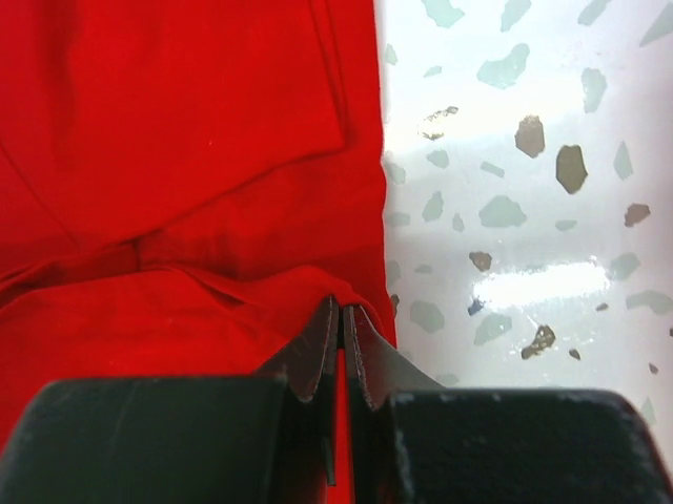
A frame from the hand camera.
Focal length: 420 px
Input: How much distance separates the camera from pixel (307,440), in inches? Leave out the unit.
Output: 2
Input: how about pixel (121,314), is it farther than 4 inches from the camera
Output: yes
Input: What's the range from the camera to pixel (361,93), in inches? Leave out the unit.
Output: 7
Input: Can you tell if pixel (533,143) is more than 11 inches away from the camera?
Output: no
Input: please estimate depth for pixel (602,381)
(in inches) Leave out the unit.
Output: 8
